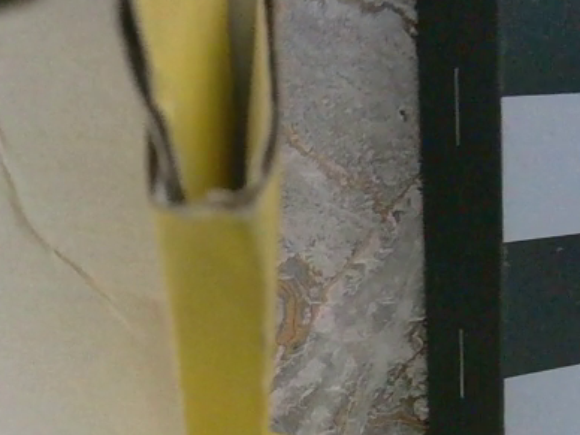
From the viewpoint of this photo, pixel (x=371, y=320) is 0.202 m away.
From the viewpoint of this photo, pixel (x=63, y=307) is 0.165 m away.
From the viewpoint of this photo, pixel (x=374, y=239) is 0.200 m away.
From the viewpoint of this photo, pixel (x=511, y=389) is 0.173 m away.
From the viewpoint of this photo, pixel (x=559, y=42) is 0.170 m away.
